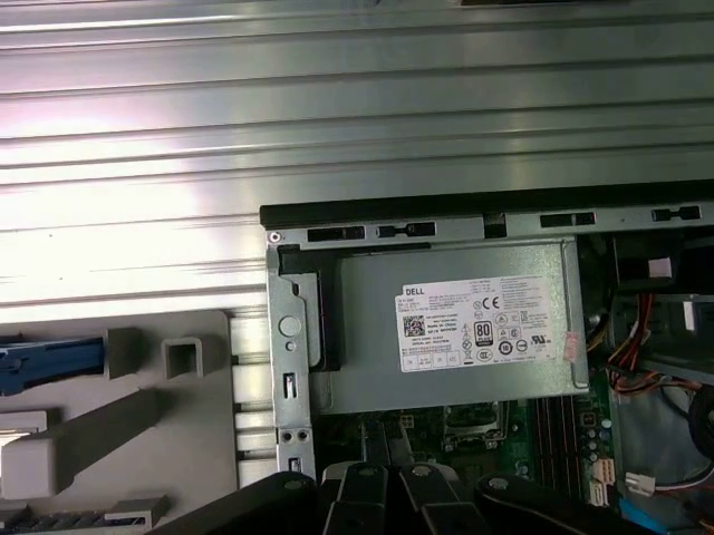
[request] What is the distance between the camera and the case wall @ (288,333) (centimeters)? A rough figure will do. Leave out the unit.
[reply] 20
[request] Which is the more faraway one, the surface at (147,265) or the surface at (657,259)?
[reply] surface at (147,265)
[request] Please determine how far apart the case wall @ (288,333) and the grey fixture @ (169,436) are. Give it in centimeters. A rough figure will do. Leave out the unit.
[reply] 23
